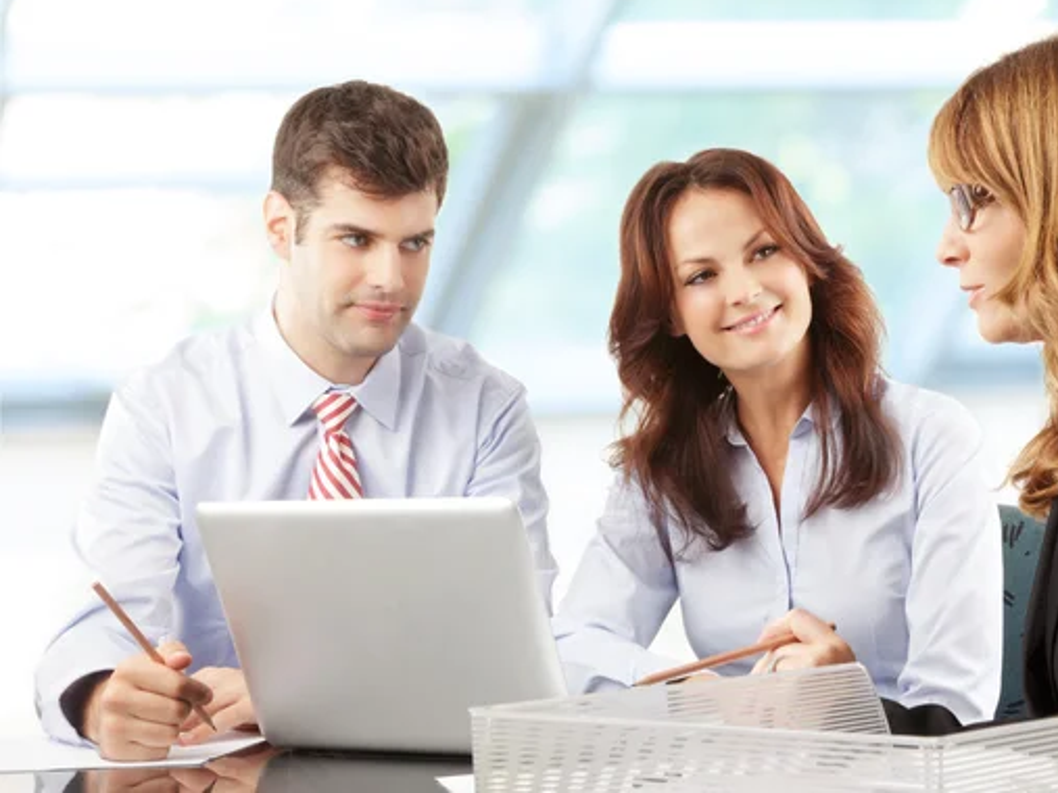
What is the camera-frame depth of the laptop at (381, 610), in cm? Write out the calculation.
Edges: (228, 626), (551, 626)
Physical size across the view ≈ 26.0 cm
Size in the image = 551 - 228 = 323 px
Focal length ≈ 3790 px
Distance = focal length * physical size / size in the image = 3790 * 26.0 / 323 = 305.1 cm
